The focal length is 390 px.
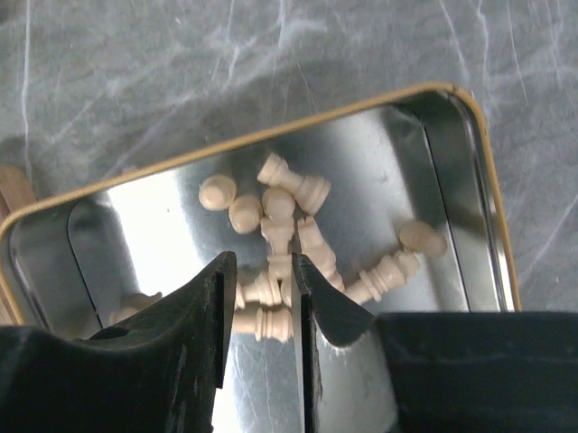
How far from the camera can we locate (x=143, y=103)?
0.185 m

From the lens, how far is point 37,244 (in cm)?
15.8

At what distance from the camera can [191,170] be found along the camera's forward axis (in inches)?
7.33

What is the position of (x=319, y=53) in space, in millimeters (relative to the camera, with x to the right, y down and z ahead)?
(14, -77, 186)

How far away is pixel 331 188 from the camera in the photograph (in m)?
0.192

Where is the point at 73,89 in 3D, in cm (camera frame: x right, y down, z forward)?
(-10.3, -6.1, 18.3)

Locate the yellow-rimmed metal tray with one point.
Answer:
(249,144)

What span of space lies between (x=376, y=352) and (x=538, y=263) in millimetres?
208

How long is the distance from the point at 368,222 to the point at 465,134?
0.209ft

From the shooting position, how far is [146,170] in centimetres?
13.5

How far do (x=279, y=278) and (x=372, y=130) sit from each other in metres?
0.083

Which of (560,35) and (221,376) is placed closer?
(221,376)

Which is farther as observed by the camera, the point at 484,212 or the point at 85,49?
the point at 85,49

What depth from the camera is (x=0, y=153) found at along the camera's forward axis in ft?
0.608

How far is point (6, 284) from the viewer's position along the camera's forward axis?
0.450 feet

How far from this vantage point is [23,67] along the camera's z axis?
0.591 feet

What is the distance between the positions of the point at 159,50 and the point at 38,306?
0.406 ft
